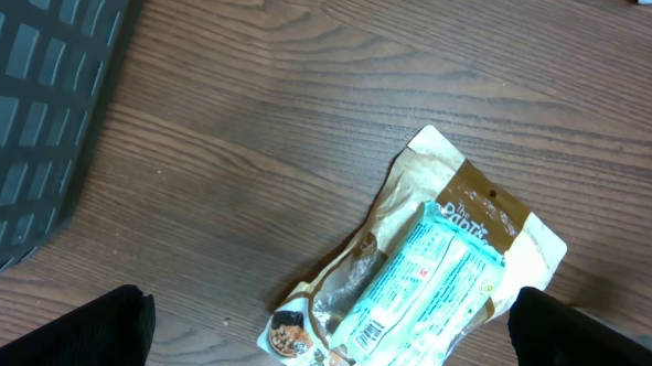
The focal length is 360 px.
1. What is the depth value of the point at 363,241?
0.281 m
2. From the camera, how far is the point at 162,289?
0.301 m
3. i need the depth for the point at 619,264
0.314 m
